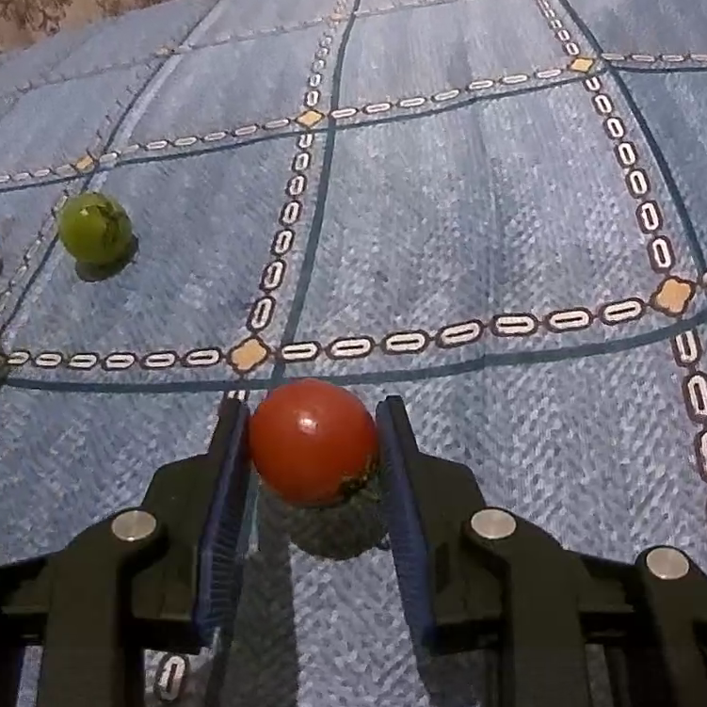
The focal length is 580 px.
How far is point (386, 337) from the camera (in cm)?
16.5
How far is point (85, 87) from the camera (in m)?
0.369
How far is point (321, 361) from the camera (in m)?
0.166
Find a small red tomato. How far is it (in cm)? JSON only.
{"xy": [310, 429], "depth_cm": 10.8}
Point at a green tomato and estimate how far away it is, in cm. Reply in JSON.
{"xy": [95, 230], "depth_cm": 21.1}
